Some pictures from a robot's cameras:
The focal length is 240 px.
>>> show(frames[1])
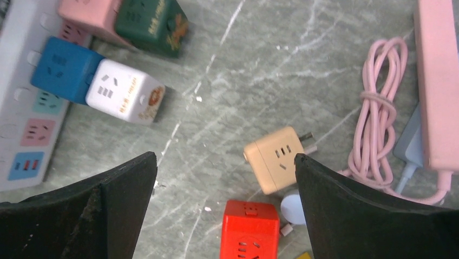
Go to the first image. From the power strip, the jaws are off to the right as seen in the photo.
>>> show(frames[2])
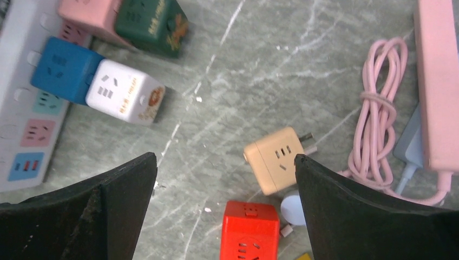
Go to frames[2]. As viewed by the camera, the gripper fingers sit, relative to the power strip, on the right.
